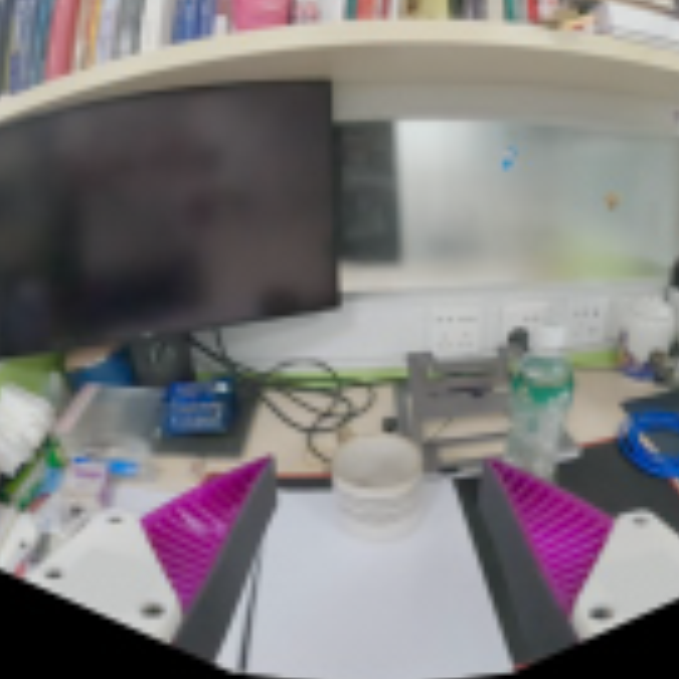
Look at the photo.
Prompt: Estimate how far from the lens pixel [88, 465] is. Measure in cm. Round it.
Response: 49 cm

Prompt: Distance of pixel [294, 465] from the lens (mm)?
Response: 552 mm

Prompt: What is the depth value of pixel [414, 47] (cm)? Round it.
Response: 35 cm

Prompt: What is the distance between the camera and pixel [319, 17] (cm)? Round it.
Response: 35 cm

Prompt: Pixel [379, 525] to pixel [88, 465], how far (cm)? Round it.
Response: 38 cm

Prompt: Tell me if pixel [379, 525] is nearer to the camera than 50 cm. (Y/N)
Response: Y

